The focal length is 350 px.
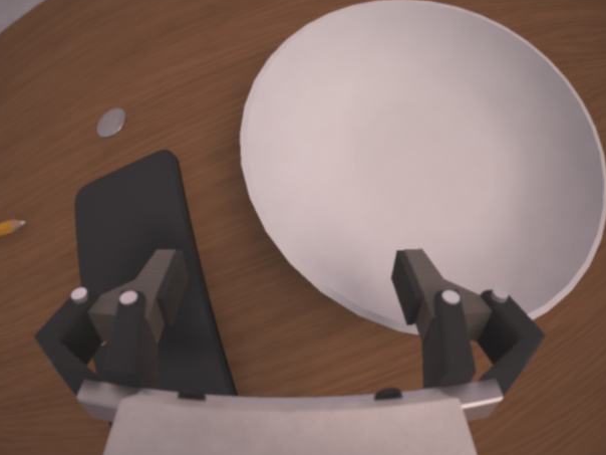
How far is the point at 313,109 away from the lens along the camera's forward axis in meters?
0.183

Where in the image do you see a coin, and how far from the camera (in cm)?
[111, 123], 21.5 cm

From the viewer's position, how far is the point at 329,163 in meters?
0.182

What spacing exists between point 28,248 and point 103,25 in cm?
22.1

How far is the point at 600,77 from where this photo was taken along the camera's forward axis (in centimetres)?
19.2

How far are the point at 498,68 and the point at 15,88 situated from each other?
42.3 centimetres

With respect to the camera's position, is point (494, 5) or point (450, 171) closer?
point (450, 171)

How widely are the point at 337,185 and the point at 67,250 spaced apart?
0.566 ft

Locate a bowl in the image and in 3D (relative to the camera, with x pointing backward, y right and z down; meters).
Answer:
(422,158), at (-0.180, 0.065, -0.037)

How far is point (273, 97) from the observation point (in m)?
0.167

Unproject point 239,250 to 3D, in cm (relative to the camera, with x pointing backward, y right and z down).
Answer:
(-17.9, -3.3, 1.2)

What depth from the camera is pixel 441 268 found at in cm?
15.6

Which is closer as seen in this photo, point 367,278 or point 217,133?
point 367,278

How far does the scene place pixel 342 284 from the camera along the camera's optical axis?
134 mm

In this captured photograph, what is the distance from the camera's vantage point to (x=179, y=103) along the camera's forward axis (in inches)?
8.44

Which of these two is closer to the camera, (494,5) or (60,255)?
(60,255)

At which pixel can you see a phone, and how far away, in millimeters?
[124,244], 178 millimeters

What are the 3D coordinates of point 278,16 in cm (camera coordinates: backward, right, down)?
(-23.2, -1.7, -15.9)

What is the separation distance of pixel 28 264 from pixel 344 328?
212 mm

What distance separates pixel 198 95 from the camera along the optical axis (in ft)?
0.704
